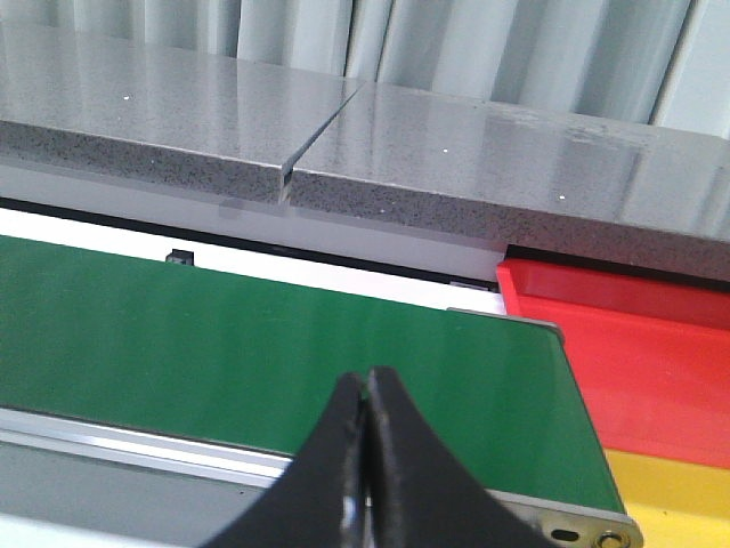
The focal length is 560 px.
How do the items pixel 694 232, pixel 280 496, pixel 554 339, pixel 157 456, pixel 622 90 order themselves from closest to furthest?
1. pixel 280 496
2. pixel 157 456
3. pixel 554 339
4. pixel 694 232
5. pixel 622 90

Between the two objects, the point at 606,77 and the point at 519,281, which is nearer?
the point at 519,281

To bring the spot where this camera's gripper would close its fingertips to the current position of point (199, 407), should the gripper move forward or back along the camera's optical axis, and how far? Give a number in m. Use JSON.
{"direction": "forward", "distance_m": 0.144}

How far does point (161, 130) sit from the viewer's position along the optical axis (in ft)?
1.844

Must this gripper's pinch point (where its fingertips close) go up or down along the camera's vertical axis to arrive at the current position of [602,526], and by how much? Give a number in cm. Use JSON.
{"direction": "down", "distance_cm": 7.8}

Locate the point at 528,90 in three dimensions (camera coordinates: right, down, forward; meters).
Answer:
(0.296, -0.318, 1.043)

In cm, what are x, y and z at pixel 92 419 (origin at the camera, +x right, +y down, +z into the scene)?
(-12.1, 6.9, 24.8)

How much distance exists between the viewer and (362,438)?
89mm

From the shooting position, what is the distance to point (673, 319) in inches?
20.91

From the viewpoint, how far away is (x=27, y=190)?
58.2 cm

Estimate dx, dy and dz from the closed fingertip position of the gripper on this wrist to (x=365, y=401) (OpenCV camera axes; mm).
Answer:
(-1, -7, -18)

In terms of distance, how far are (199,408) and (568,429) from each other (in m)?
0.180

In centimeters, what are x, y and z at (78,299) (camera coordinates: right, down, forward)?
(-16.8, 2.2, 32.5)

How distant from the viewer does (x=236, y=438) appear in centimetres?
24.8

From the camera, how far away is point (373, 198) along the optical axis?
20.30 inches

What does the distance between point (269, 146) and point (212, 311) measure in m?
0.278

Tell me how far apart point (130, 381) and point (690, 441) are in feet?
1.182

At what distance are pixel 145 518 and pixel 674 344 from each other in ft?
1.464

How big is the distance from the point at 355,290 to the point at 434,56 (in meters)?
0.673

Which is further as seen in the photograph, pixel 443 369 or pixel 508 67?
pixel 508 67

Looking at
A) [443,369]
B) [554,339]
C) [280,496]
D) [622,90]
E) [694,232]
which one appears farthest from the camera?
[622,90]

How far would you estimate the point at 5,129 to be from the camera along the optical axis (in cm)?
53.5

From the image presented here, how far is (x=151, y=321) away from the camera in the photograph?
316mm

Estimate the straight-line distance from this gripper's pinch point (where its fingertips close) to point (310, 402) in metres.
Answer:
0.164

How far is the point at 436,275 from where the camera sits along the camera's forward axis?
1.829 feet

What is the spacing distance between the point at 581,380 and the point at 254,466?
28.5 centimetres

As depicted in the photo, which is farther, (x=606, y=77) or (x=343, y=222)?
(x=606, y=77)
